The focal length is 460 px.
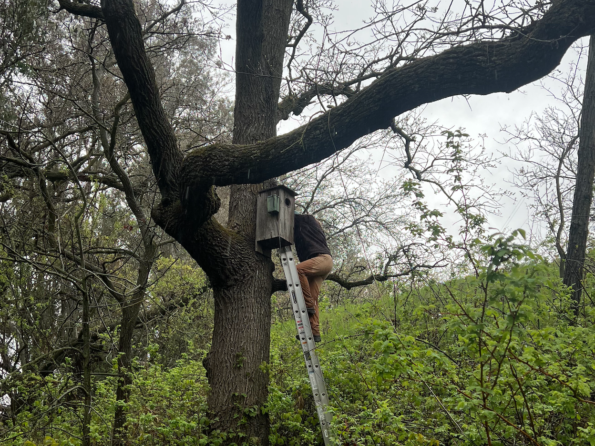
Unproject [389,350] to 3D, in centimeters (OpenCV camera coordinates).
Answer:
(56, 78, 282)

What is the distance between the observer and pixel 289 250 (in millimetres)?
5146

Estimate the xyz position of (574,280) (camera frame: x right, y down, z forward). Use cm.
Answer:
(392, 82, 664)

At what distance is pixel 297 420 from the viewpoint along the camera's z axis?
472cm

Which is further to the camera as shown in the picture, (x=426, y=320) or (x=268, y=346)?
(x=426, y=320)

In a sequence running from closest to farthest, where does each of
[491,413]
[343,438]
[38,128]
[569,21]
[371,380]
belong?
[491,413]
[569,21]
[343,438]
[371,380]
[38,128]

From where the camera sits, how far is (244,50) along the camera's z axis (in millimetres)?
6002

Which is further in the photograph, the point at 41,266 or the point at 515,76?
the point at 41,266

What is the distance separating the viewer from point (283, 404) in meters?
4.65

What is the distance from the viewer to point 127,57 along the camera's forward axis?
4187 millimetres

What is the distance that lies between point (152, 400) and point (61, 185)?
412cm

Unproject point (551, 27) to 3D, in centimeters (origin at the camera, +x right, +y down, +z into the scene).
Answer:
(172, -132, 318)

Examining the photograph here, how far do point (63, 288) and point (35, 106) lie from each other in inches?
127

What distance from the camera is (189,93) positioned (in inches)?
322

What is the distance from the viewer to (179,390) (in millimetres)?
5257

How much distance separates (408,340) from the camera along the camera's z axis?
2963 millimetres

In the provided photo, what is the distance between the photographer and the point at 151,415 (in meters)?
4.09

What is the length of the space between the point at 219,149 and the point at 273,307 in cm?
556

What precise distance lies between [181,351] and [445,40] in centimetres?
859

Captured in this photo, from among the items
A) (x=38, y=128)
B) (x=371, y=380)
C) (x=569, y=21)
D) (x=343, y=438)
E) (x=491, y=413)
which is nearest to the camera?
(x=491, y=413)

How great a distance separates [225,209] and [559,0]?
10.1 metres

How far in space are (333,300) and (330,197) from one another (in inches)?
76.7

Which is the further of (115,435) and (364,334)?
(115,435)
